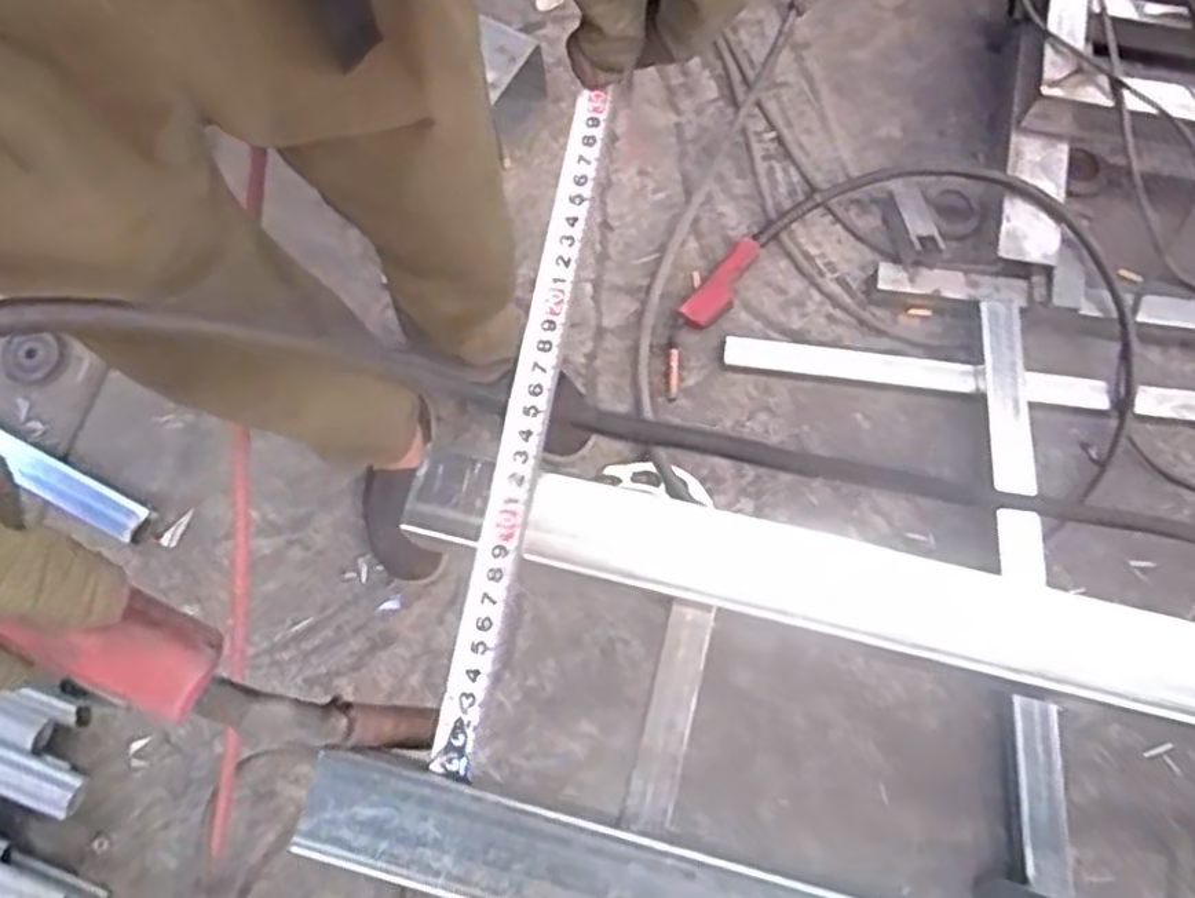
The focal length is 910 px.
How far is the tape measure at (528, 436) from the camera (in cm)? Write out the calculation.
Edges: (597, 93), (450, 775)
True size ≈ 29.8 cm
Apparent size = √((597 − 450)² + (775 − 93)²) = 698 px
Depth = focal length × true size ÷ apparent size = 910 × 29.8 ÷ 698 = 38.9 cm
